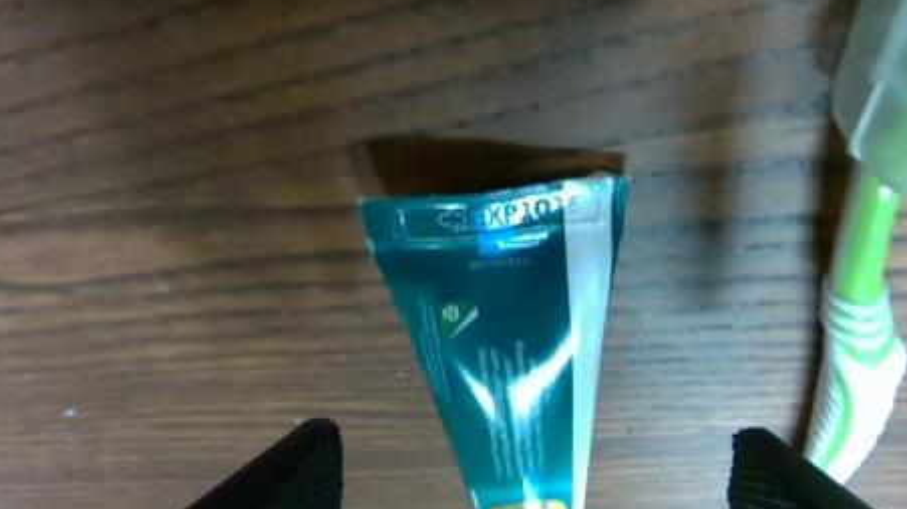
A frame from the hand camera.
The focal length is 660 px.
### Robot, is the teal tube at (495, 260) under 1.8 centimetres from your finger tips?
Nope.

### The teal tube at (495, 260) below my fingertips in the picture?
Nope.

